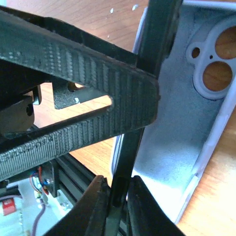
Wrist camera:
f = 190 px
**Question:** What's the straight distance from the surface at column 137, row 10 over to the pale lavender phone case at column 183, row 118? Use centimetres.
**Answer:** 8.9

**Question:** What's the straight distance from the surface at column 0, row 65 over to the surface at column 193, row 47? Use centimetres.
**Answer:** 10.1

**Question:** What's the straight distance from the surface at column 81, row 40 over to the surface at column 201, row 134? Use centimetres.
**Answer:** 9.9

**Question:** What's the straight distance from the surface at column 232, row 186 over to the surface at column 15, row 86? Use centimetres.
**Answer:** 12.9

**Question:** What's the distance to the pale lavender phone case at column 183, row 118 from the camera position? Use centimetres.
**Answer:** 12.5

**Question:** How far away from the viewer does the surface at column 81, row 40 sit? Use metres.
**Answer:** 0.130

